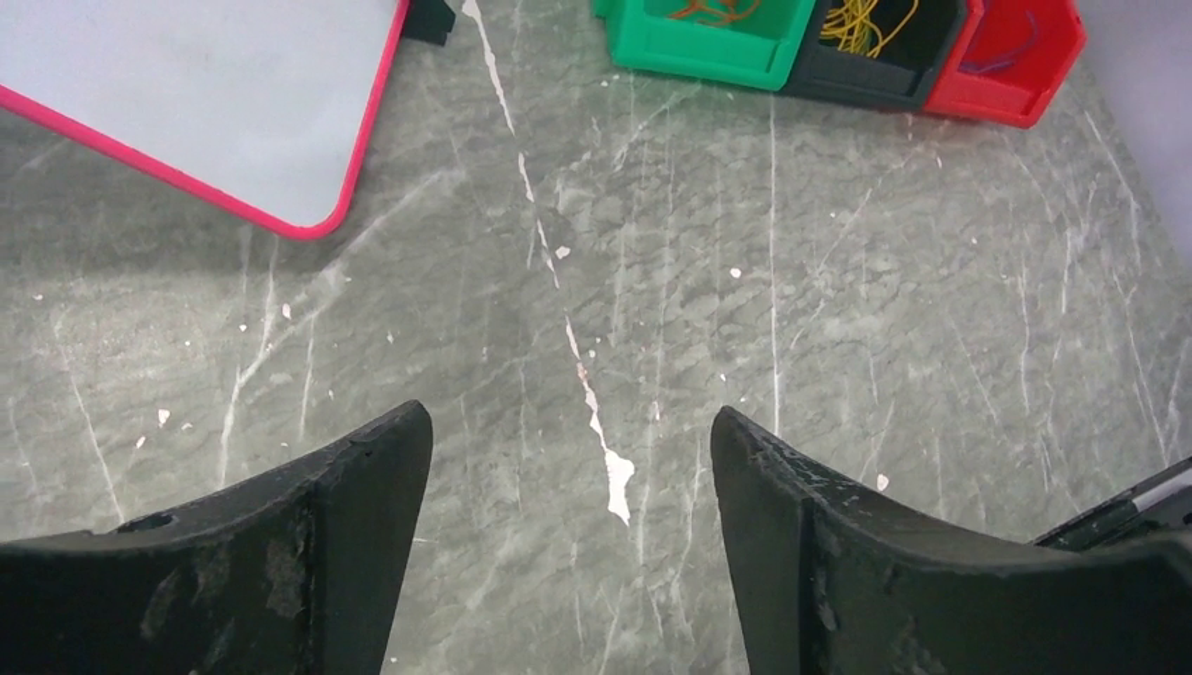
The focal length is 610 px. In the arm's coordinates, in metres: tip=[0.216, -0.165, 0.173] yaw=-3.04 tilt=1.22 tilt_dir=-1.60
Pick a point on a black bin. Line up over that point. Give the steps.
Black bin: at (887, 83)
Where the gripper would land: (465, 471)
Gap right in the picture ≈ 0.262 m
Gap up in the picture ≈ 0.273 m
Picture right, in the arm's axes = (cos(yaw), sin(yaw)) = (cos(-3.04), sin(-3.04)) = (-0.995, -0.101)
Picture up, in the arm's axes = (-sin(yaw), cos(yaw)) = (0.101, -0.995)
Move = gap right * picture right + gap up * picture up = 0.262 * (-0.995, -0.101) + 0.273 * (0.101, -0.995) = (-0.233, -0.298) m
Target = tip + move = (0.216, -0.165) + (-0.233, -0.298) = (-0.017, -0.463) m
Distance to move = sqrt((-0.233)^2 + (-0.298)^2) = 0.378 m
Lined up before the move (within 0.02 m)? 0.378 >= 0.02, so no
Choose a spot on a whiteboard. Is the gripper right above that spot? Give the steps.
Whiteboard: at (221, 90)
Where the gripper would land: (465, 471)
Gap right in the picture ≈ -0.120 m
Gap up in the picture ≈ 0.141 m
Picture right, in the arm's axes = (cos(yaw), sin(yaw)) = (cos(-3.04), sin(-3.04)) = (-0.995, -0.101)
Picture up, in the arm's axes = (-sin(yaw), cos(yaw)) = (0.101, -0.995)
Move = gap right * picture right + gap up * picture up = -0.120 * (-0.995, -0.101) + 0.141 * (0.101, -0.995) = (0.134, -0.128) m
Target = tip + move = (0.216, -0.165) + (0.134, -0.128) = (0.350, -0.293) m
Distance to move = sqrt(0.134^2 + (-0.128)^2) = 0.185 m
Lined up (within 0.02 m)? 0.185 >= 0.02, so no
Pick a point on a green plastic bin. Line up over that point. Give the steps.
Green plastic bin: at (738, 52)
Where the gripper would land: (465, 471)
Gap right in the picture ≈ 0.139 m
Gap up in the picture ≈ 0.255 m
Picture right, in the arm's axes = (cos(yaw), sin(yaw)) = (cos(-3.04), sin(-3.04)) = (-0.995, -0.101)
Picture up, in the arm's axes = (-sin(yaw), cos(yaw)) = (0.101, -0.995)
Move = gap right * picture right + gap up * picture up = 0.139 * (-0.995, -0.101) + 0.255 * (0.101, -0.995) = (-0.113, -0.268) m
Target = tip + move = (0.216, -0.165) + (-0.113, -0.268) = (0.103, -0.433) m
Distance to move = sqrt((-0.113)^2 + (-0.268)^2) = 0.291 m
Lined up before the move (within 0.02 m)? 0.291 >= 0.02, so no
